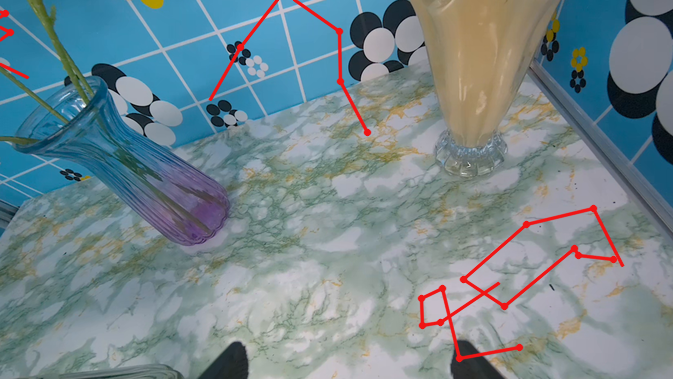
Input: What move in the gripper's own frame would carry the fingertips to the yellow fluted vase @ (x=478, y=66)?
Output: 5 inches right, 3 inches up, 8 inches forward
